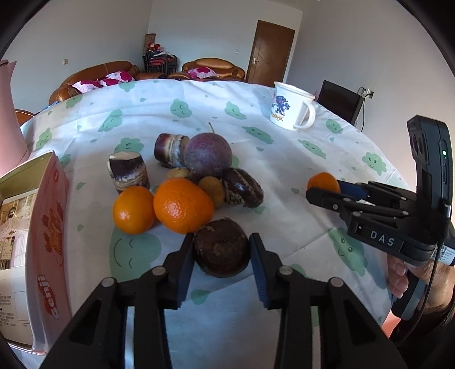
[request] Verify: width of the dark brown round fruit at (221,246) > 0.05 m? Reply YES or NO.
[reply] NO.
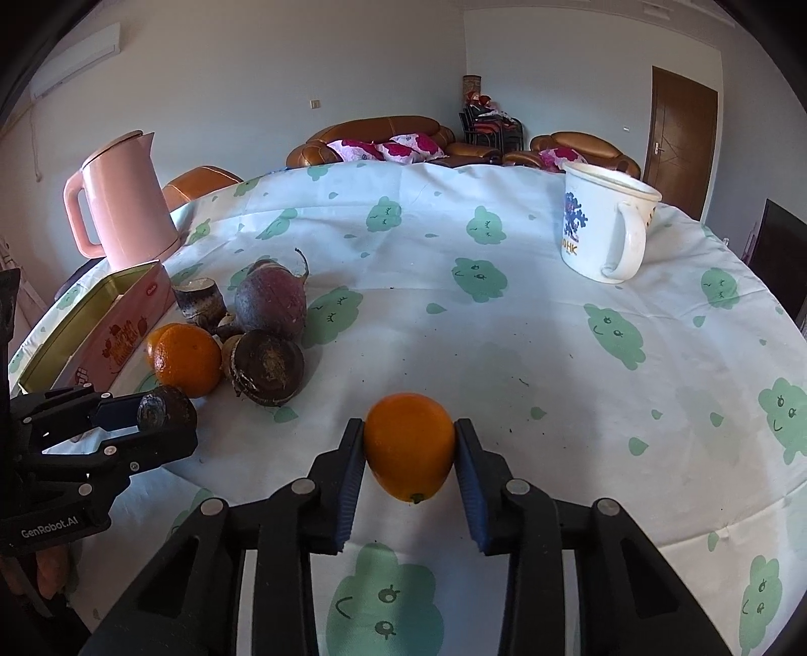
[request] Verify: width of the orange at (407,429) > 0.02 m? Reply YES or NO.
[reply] YES.
